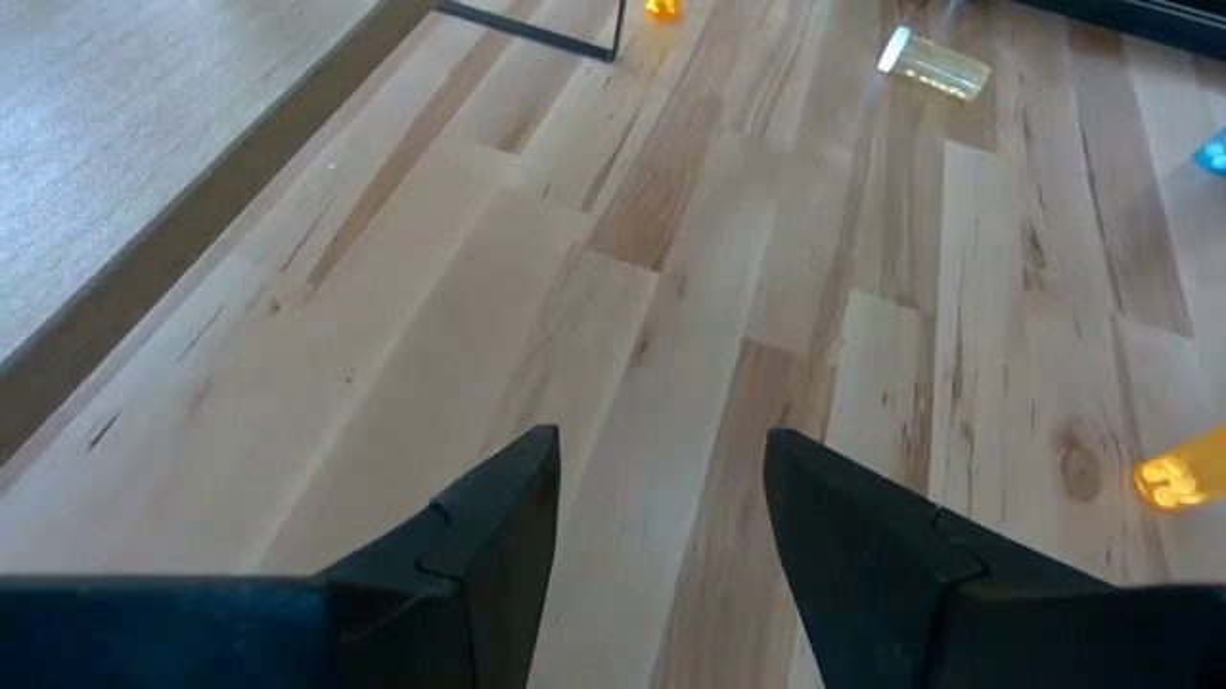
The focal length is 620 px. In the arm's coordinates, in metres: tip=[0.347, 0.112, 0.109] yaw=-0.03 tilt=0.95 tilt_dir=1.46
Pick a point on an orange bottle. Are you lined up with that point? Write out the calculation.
Orange bottle: pixel (1180, 477)
Going straight down, the gripper lands at: (607, 607)
Offset right in the image ≈ 0.233 m
Offset up in the image ≈ 0.050 m
Image right, in the arm's axes = (cos(yaw), sin(yaw)) = (cos(-0.03), sin(-0.03)) = (1.000, -0.030)
Image up, in the arm's axes = (-sin(yaw), cos(yaw)) = (0.030, 1.000)
Move = offset right · image right + offset up · image up = 0.233 · (1.000, -0.030) + 0.050 · (0.030, 1.000) = (0.235, 0.043) m
Target = tip + move = (0.347, 0.112) + (0.235, 0.043) = (0.582, 0.155) m
Length of the move = √(0.235² + 0.043²) = 0.239 m
Lined up (within 0.02 m)? 0.239 ≥ 0.02, so no
